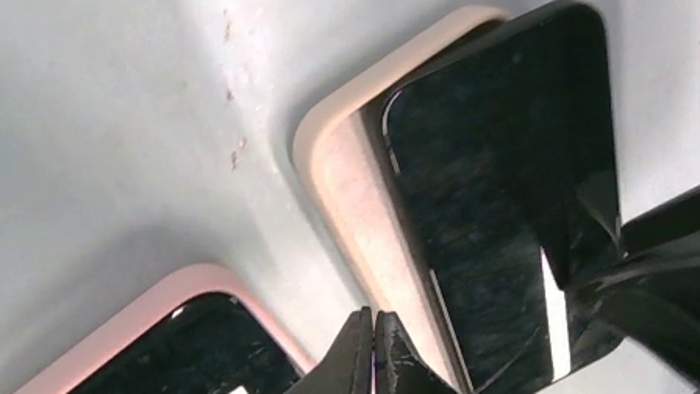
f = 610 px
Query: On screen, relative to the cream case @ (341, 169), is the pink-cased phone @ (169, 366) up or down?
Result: down
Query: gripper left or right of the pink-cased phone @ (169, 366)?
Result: right
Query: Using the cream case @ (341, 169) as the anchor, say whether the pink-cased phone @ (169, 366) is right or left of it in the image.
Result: left
